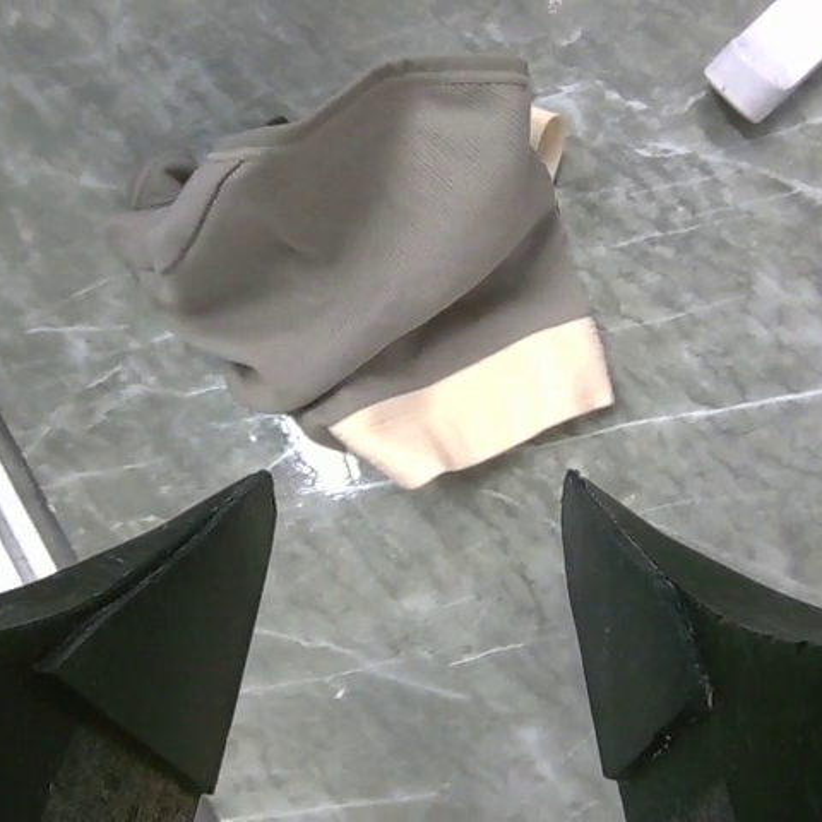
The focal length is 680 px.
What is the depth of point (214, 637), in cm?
11.1
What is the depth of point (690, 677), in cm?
6.9
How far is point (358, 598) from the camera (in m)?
0.28
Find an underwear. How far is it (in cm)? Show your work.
Location: (374, 240)
Endpoints: (309, 118), (459, 468)
Size in the image = sqrt((459 - 309)^2 + (468 - 118)^2) = 381 px
Actual size ≈ 12.8 cm
Depth = focal length * actual size / size in the image = 680 * 12.8 / 381 = 22.8 cm
